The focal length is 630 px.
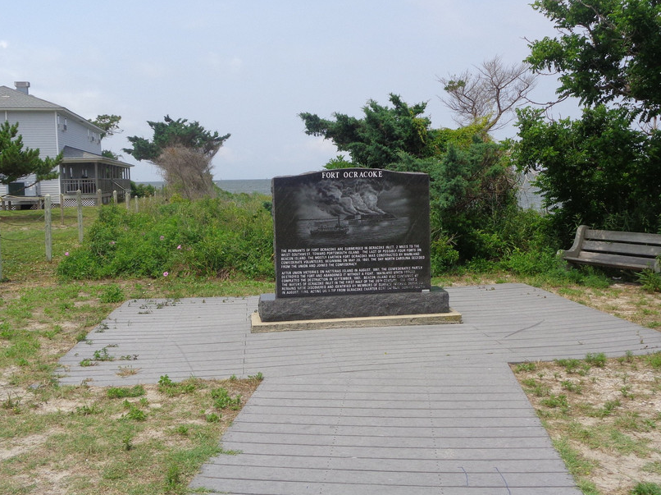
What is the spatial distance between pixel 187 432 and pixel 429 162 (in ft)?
29.2

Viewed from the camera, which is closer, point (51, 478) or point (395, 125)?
point (51, 478)

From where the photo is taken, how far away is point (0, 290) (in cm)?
1057

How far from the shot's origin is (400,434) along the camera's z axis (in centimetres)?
445

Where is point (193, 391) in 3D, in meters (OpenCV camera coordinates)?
(-1.18, 1.23, 5.49)

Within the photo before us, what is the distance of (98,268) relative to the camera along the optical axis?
1160cm

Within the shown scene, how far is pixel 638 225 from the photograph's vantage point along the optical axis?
36.1 feet

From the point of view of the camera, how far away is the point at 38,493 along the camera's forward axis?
3.61 meters

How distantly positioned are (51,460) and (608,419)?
386 cm

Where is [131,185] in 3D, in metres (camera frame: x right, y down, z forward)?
(-14.31, -4.44, 45.20)

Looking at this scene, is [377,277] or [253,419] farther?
[377,277]

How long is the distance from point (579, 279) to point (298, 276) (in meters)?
5.38

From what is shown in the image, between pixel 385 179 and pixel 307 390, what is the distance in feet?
11.1

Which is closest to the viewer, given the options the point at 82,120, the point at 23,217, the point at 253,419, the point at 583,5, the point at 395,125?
the point at 253,419

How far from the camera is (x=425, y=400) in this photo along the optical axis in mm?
5145

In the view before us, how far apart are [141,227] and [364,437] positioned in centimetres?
1111

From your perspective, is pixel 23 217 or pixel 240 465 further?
pixel 23 217

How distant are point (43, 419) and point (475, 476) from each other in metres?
3.18

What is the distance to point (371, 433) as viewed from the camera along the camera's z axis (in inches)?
177

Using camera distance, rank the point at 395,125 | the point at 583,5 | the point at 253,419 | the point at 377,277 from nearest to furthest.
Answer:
the point at 253,419
the point at 377,277
the point at 583,5
the point at 395,125

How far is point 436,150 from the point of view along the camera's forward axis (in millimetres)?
14460

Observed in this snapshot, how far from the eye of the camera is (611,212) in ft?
38.4

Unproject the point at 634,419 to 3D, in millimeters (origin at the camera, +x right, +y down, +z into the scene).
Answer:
(2219, 1255, 4665)
